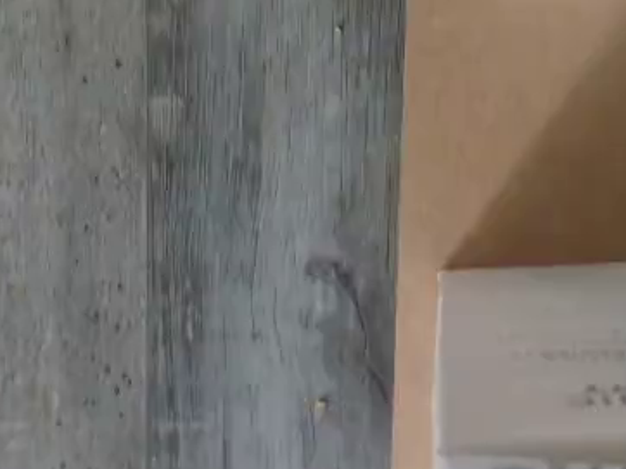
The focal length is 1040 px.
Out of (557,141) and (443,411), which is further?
(557,141)

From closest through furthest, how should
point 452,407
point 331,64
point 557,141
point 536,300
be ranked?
point 452,407
point 536,300
point 557,141
point 331,64

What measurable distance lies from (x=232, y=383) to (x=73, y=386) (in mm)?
57

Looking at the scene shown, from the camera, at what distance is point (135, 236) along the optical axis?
0.382 m

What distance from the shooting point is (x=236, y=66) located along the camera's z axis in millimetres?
373

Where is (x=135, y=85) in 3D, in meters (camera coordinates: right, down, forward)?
(-0.063, -0.053, 0.376)

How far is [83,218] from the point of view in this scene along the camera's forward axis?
0.382 meters

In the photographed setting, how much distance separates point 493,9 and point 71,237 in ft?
0.579

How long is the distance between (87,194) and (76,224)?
0.037ft

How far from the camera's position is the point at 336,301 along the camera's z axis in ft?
1.246

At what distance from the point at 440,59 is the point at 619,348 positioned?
14.6 centimetres

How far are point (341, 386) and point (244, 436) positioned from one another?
40 millimetres

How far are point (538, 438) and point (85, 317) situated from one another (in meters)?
0.284

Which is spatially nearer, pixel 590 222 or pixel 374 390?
pixel 590 222

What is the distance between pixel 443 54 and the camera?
0.298 meters

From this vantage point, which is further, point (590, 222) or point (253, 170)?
point (253, 170)

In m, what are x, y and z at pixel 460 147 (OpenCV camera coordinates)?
(0.043, -0.025, 0.300)

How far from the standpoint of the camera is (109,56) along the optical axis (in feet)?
1.233

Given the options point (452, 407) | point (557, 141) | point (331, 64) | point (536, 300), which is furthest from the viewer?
point (331, 64)

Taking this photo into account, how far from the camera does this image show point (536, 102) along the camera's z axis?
0.296m

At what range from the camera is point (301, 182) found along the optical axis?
37.6 centimetres

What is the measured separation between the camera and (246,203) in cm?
37.8

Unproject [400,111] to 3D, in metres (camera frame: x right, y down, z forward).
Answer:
(0.031, -0.044, 0.371)
